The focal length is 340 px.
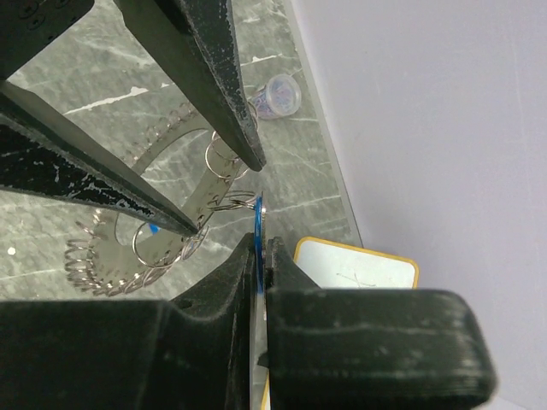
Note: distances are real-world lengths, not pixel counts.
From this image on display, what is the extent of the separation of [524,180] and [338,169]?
0.989 feet

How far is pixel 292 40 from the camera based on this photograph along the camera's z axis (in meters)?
0.57

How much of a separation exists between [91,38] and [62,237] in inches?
9.13

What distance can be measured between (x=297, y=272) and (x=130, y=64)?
1.366 feet

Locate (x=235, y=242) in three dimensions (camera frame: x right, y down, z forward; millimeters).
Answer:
(-68, 61, 515)

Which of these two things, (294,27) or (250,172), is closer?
(250,172)

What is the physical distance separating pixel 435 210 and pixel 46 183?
0.57 metres

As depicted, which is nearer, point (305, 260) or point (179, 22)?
point (179, 22)

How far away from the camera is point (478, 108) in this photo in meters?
0.43

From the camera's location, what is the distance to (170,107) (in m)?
0.45

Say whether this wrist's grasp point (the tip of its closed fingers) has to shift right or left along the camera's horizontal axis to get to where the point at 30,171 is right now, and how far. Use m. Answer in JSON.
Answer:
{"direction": "left", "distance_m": 0.050}

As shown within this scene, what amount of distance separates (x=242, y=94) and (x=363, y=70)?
0.49m

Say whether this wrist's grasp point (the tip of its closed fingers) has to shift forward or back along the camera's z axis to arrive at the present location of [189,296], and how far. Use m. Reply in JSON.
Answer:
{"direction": "back", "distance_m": 0.069}

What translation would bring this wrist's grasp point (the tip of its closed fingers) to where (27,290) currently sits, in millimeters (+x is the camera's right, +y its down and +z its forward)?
(-271, 79, 211)

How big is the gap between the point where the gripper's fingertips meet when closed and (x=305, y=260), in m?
0.41

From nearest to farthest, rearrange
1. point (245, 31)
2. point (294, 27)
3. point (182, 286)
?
point (182, 286), point (245, 31), point (294, 27)

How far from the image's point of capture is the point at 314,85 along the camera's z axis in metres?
0.61

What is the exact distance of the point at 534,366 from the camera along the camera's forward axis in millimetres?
522

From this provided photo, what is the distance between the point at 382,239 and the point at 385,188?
116 mm

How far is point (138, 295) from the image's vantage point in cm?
43.3

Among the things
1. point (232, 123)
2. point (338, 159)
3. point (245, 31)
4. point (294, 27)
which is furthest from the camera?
point (338, 159)

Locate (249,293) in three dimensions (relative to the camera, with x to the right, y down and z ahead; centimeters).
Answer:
(-0.7, 2.3, 8.4)

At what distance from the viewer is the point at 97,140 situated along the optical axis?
1.301 ft

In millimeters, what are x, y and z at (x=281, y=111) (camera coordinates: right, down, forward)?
(2, -135, 498)

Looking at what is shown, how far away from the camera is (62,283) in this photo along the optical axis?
38.0 cm

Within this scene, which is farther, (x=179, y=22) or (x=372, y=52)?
(x=372, y=52)

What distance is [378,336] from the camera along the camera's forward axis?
3.2 cm
